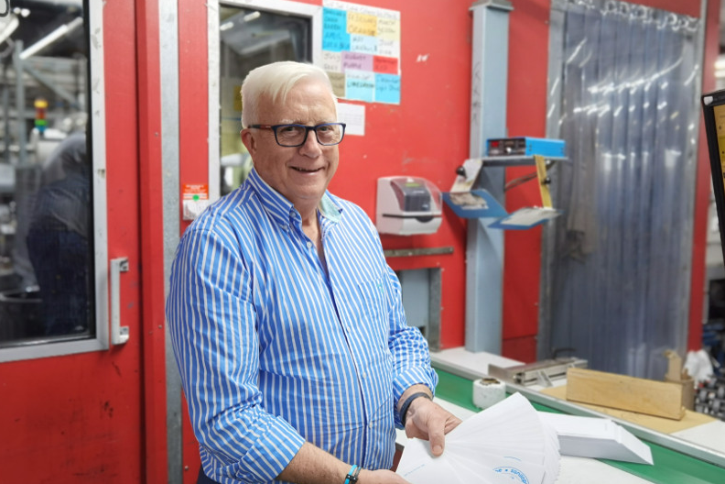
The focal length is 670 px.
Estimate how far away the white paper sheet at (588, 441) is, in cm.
176.2
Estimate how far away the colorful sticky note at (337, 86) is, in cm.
249.4
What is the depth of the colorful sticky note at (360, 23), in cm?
252.0
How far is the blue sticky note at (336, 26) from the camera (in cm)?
246.3
